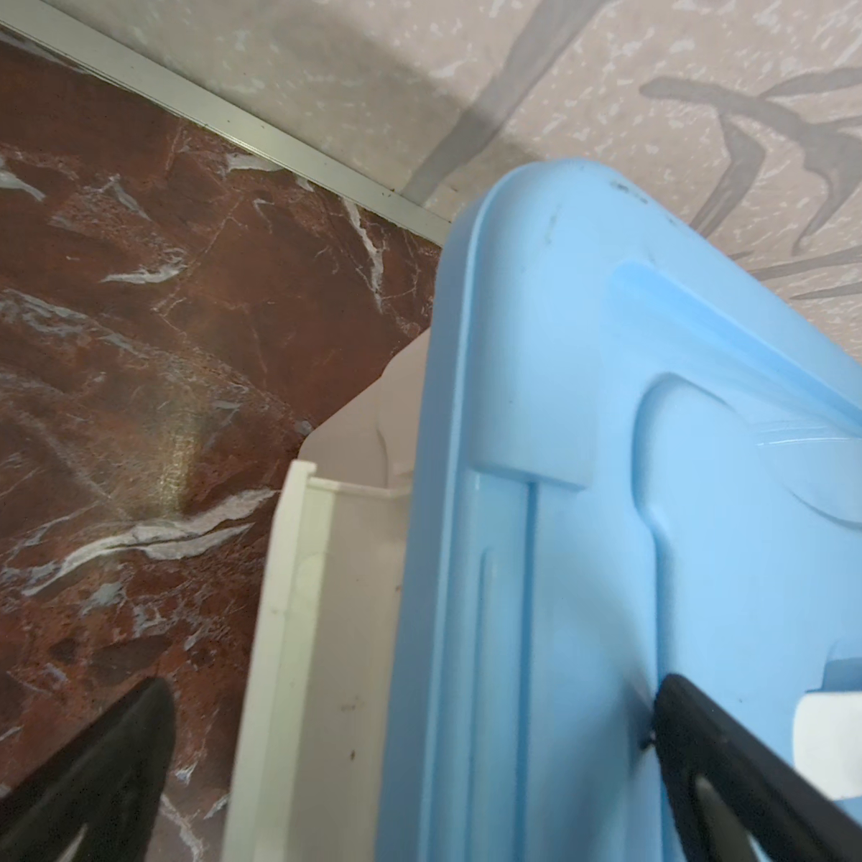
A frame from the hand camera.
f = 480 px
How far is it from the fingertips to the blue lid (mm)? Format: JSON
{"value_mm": 76}

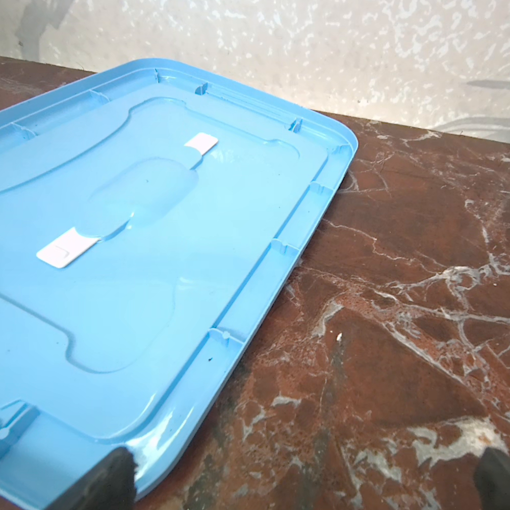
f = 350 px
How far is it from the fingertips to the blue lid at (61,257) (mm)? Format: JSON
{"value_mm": 182}

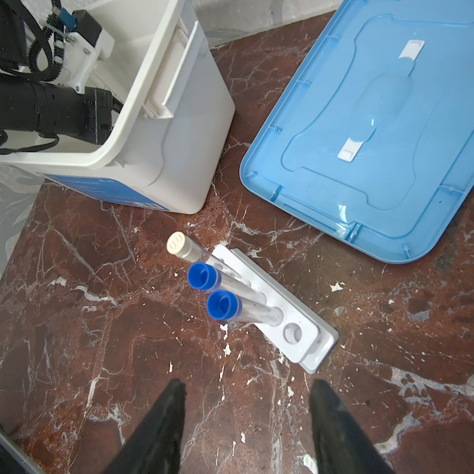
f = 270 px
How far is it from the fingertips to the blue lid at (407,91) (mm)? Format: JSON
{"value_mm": 360}

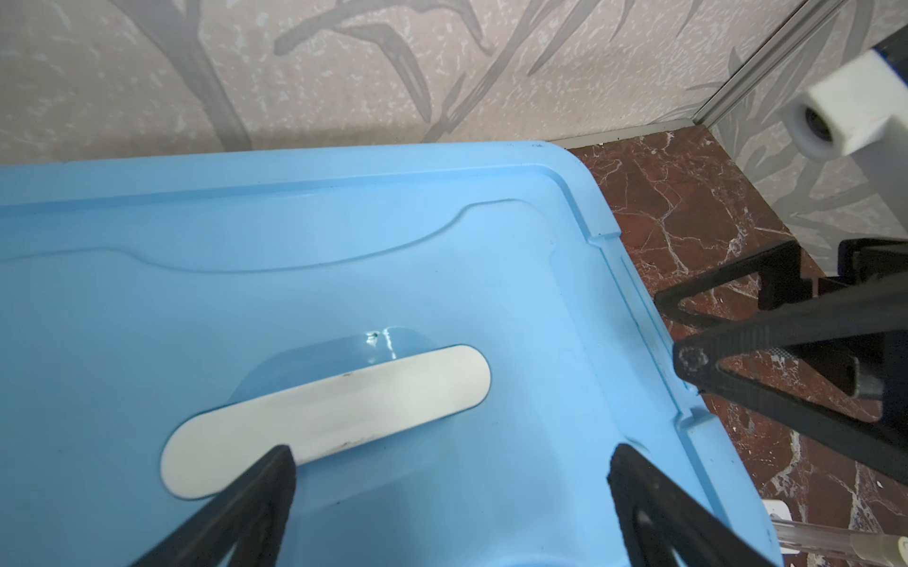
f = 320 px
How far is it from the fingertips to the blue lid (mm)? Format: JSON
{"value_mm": 115}

